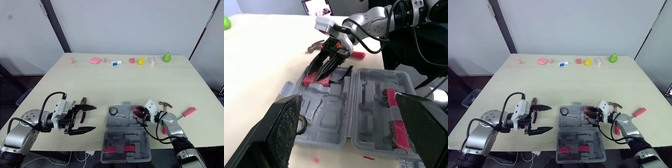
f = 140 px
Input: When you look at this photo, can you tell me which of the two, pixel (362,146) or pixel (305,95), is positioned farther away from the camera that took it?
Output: Pixel (305,95)
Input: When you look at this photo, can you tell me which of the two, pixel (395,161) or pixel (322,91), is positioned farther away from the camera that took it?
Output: Pixel (322,91)
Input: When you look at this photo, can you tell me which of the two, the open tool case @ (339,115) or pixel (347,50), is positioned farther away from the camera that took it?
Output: Pixel (347,50)
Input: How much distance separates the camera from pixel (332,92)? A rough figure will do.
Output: 29 cm
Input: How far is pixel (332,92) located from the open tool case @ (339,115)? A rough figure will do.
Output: 6 cm
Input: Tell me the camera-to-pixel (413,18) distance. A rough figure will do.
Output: 27 cm
